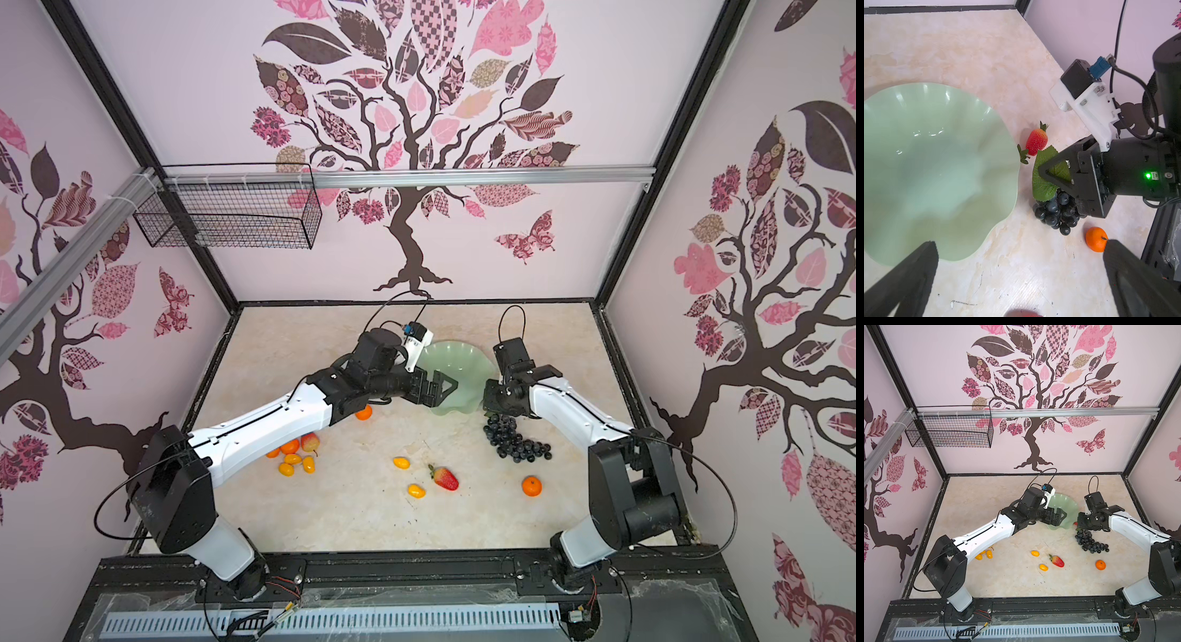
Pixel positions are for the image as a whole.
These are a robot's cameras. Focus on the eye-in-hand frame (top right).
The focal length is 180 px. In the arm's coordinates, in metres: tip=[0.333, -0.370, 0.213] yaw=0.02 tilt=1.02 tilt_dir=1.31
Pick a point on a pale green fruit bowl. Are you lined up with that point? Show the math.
Pale green fruit bowl: at (916, 170)
Spot straight below the gripper: (966, 254)
Gap right in the picture ≈ -0.080 m
Gap up in the picture ≈ 0.105 m
Picture right, in the arm's axes = (cos(yaw), sin(yaw)) = (cos(0.02), sin(0.02)) = (1.000, 0.020)
Picture up, in the arm's axes = (-sin(yaw), cos(yaw)) = (-0.020, 1.000)
Move = gap right × picture right + gap up × picture up = -0.080 × (1.000, 0.020) + 0.105 × (-0.020, 1.000) = (-0.082, 0.103) m
Goal = tip + move = (0.333, -0.370) + (-0.082, 0.103) = (0.251, -0.267) m
Distance to move = √((-0.082)² + 0.103²) = 0.132 m
Lined up (within 0.02 m)? 0.132 ≥ 0.02, so no
